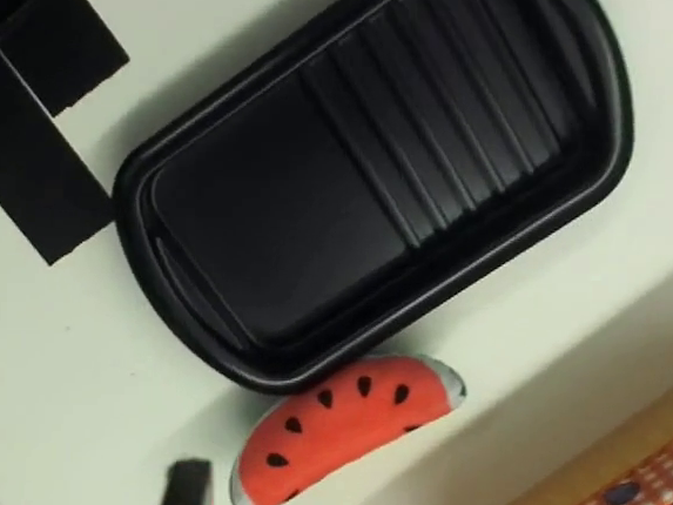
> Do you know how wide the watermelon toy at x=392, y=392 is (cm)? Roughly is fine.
The watermelon toy at x=392, y=392: about 4 centimetres.
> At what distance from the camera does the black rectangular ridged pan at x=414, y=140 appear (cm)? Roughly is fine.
About 44 centimetres.
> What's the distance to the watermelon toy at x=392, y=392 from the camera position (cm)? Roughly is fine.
44 centimetres or so.
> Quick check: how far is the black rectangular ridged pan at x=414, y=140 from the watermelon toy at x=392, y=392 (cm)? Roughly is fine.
approx 13 centimetres
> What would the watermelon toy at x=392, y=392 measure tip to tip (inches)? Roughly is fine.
I make the watermelon toy at x=392, y=392 about 5 inches.
